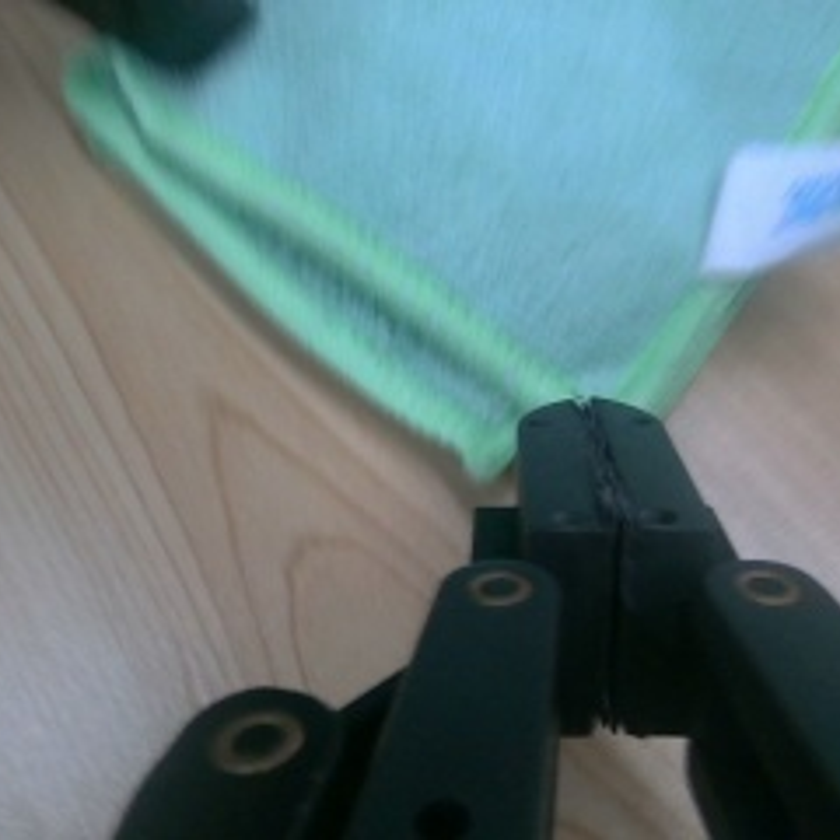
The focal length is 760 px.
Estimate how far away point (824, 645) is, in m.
0.061
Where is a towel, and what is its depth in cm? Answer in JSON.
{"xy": [432, 166], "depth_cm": 12.4}
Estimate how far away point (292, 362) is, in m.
0.128
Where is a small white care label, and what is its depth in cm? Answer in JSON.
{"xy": [813, 194], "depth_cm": 9.5}
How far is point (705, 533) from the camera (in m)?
0.074
